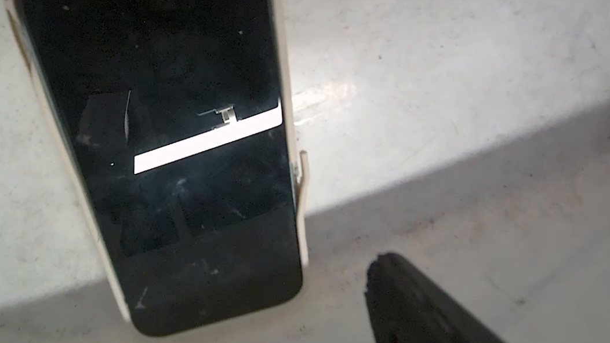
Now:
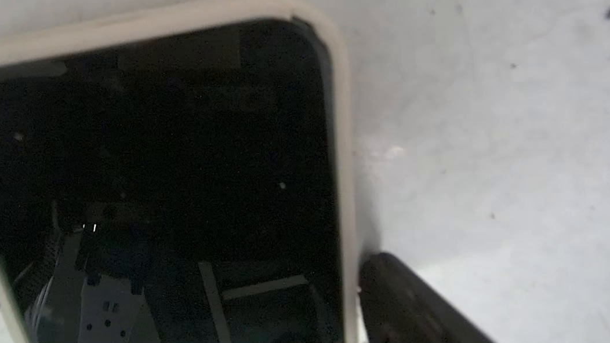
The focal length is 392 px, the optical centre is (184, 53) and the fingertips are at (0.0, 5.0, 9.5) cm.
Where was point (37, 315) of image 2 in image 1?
[80, 141]
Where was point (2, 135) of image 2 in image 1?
[54, 7]
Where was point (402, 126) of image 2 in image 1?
out of view
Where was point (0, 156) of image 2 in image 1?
[49, 28]
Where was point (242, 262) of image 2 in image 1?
[216, 95]
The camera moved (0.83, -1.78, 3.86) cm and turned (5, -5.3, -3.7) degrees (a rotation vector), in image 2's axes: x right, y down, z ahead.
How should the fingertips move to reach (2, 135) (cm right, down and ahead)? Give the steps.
In image 1: (54, 7)
Lens distortion: small, but non-square pixels can throw off triangulation
Estimated depth ≈ 7.8 cm
Right of the camera = (x − centre x) × depth / focal length = (2 − 184) × 7.8 / 392 = -3.6 cm
Down from the camera = (y − centre y) × depth / focal length = (135 − 53) × 7.8 / 392 = 1.6 cm
From the fingertips = (right, down, depth) − fingertips = (-3.6, 1.6, 7.8) − (0.0, 5.0, 9.5) = (-3.6, -3.4, -1.7) cm
Between the fingers? no
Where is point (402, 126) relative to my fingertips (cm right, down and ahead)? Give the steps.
In image 1: out of view, so can't triangulate
Estimated depth ≈ 8.5 cm
Right of the camera = (x − centre x) × depth / focal length = (402 − 184) × 8.5 / 392 = 4.7 cm
Down from the camera = (y − centre y) × depth / focal length = (126 − 53) × 8.5 / 392 = 1.6 cm
From the fingertips = (right, down, depth) − fingertips = (4.7, 1.6, 8.5) − (0.0, 5.0, 9.5) = (4.7, -3.4, -1.0) cm
Between the fingers? no
